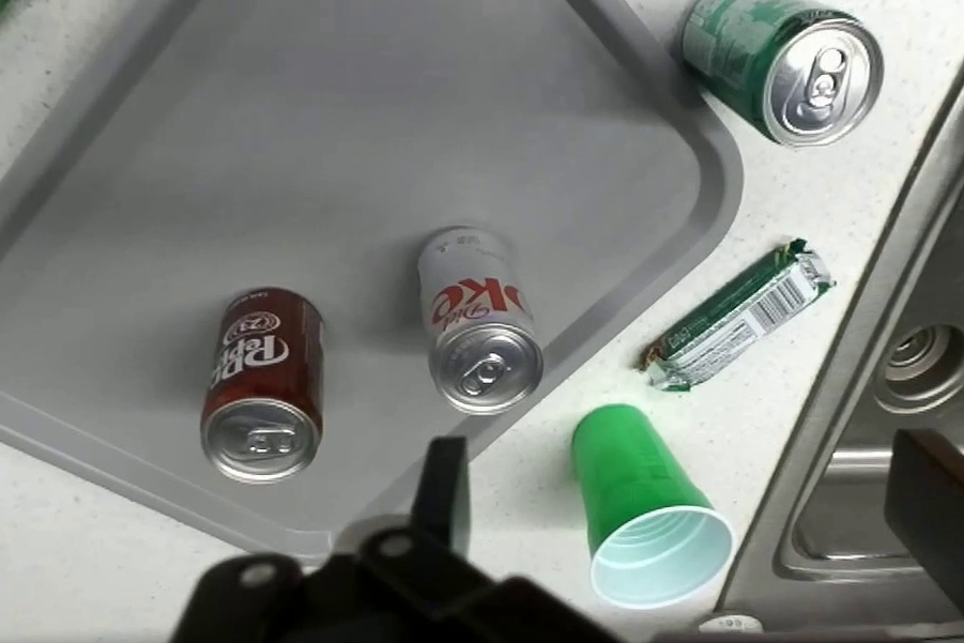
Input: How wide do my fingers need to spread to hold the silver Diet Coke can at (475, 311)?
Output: 5.0 cm
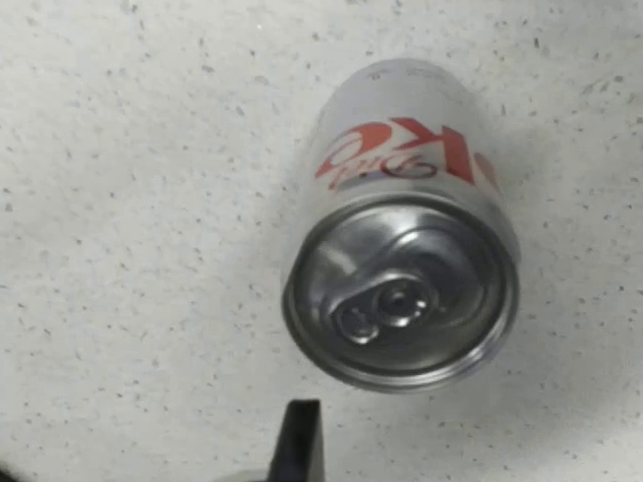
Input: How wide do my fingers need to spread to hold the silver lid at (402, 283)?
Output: 5.1 cm
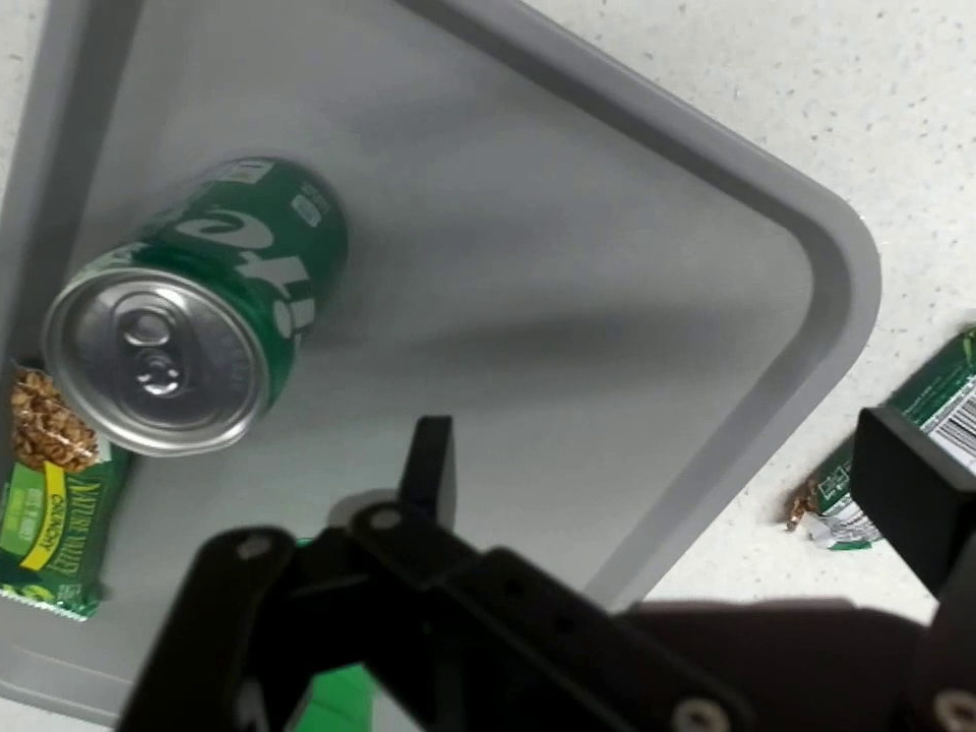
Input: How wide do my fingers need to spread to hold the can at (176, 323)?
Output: 5.6 cm
